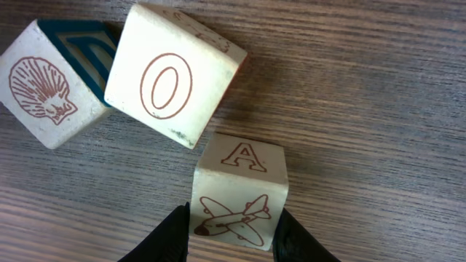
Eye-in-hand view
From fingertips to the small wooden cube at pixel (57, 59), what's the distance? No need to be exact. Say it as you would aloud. eight centimetres
